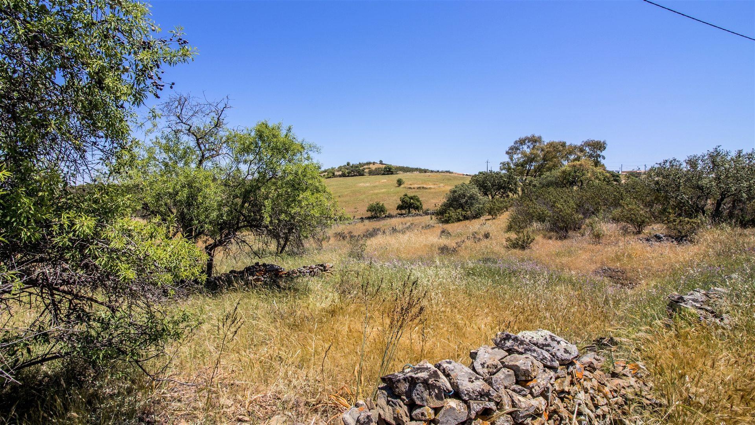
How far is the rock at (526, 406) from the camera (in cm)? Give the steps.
Opposite edges: (506, 390), (544, 410)
Real span ≈ 38.0 cm
Span in the image = √((544 − 506)² + (410 − 390)²) = 43 px
Focal length ≈ 320 px
Distance = focal length × real span / span in the image = 320 × 38.0 / 43 = 282.8 cm
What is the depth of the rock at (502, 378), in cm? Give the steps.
Opposite edges: (492, 387), (514, 372)
Real span ≈ 25.1 cm
Span in the image = √((514 − 492)² + (387 − 372)²) = 27 px
Distance = focal length × real span / span in the image = 320 × 25.1 / 27 = 297.5 cm
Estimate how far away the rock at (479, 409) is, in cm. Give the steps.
Opposite edges: (468, 408), (496, 408)
Real span ≈ 24.5 cm
Span in the image = 496 − 468 = 28 px
Distance = focal length × real span / span in the image = 320 × 24.5 / 28 = 280.0 cm
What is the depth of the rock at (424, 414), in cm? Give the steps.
Opposite edges: (410, 414), (434, 414)
Real span ≈ 20.0 cm
Span in the image = 434 − 410 = 24 px
Distance = focal length × real span / span in the image = 320 × 20.0 / 24 = 266.7 cm
